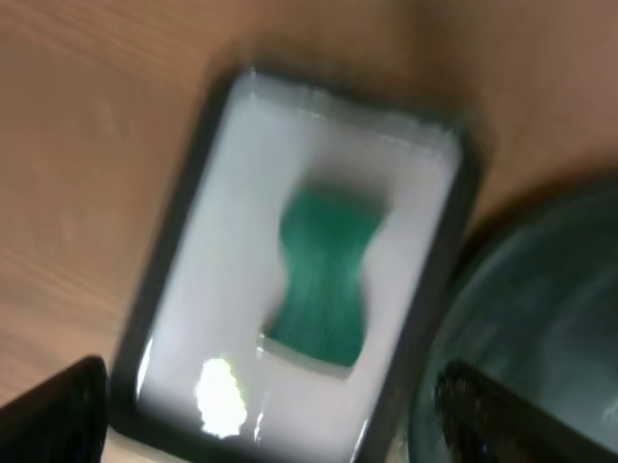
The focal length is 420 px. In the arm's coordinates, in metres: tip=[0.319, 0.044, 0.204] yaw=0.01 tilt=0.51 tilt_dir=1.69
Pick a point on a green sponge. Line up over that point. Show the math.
Green sponge: at (327, 275)
Spot straight below the gripper: (289, 296)
Gap right in the image ≈ 0.025 m
Gap up in the image ≈ 0.015 m
Image right, in the arm's axes = (cos(yaw), sin(yaw)) = (cos(0.01), sin(0.01)) = (1.000, 0.010)
Image up, in the arm's axes = (-sin(yaw), cos(yaw)) = (-0.010, 1.000)
Move = gap right × image right + gap up × image up = 0.025 × (1.000, 0.010) + 0.015 × (-0.010, 1.000) = (0.025, 0.015) m
New position = tip + move = (0.319, 0.044) + (0.025, 0.015) = (0.344, 0.059) m
Length of the move = √(0.025² + 0.015²) = 0.029 m
Lined up to begin with (within 0.02 m)? 0.029 ≥ 0.02, so no
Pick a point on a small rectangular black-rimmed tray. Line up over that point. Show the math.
Small rectangular black-rimmed tray: at (180, 257)
Spot straight below the gripper: (289, 296)
Gap right in the image ≈ -0.083 m
Gap up in the image ≈ 0.026 m
Image right, in the arm's axes = (cos(yaw), sin(yaw)) = (cos(0.01), sin(0.01)) = (1.000, 0.010)
Image up, in the arm's axes = (-sin(yaw), cos(yaw)) = (-0.010, 1.000)
Move = gap right × image right + gap up × image up = -0.083 × (1.000, 0.010) + 0.026 × (-0.010, 1.000) = (-0.083, 0.025) m
New position = tip + move = (0.319, 0.044) + (-0.083, 0.025) = (0.236, 0.069) m
Length of the move = √((-0.083)² + 0.025²) = 0.087 m
Lined up to begin with (within 0.02 m)? 0.087 ≥ 0.02, so no
